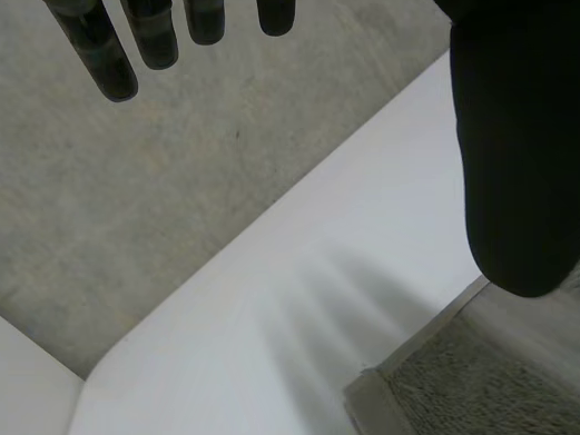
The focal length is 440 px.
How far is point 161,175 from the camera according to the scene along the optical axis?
1.783 feet

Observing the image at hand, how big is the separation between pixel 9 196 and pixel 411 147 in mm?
456

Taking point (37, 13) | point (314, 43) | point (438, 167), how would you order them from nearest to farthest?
1. point (438, 167)
2. point (37, 13)
3. point (314, 43)

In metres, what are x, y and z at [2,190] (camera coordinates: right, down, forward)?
(-0.330, -0.031, 0.501)

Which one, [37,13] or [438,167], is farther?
[37,13]

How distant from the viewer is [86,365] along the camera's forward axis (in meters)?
0.57

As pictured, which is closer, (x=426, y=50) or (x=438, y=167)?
(x=438, y=167)

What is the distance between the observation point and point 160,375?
1.404 feet

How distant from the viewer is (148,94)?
517 mm

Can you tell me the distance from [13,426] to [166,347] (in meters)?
0.15

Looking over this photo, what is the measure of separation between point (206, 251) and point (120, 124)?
0.19m

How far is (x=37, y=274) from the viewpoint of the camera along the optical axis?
1.744 ft

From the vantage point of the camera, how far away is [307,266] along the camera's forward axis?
409 mm

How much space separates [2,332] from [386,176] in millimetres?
462

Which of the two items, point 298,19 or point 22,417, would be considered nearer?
point 22,417

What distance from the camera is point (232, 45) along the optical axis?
0.53m

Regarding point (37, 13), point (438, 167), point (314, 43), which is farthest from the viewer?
point (314, 43)

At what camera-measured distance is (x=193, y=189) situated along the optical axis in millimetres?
557

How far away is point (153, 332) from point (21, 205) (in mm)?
214

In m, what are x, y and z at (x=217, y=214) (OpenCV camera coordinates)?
(-0.094, -0.005, 0.572)

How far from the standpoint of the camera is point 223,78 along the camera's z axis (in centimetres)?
53.6

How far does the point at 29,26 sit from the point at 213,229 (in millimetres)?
310

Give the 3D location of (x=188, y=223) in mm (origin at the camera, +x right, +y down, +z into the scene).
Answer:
(-130, 7, 565)
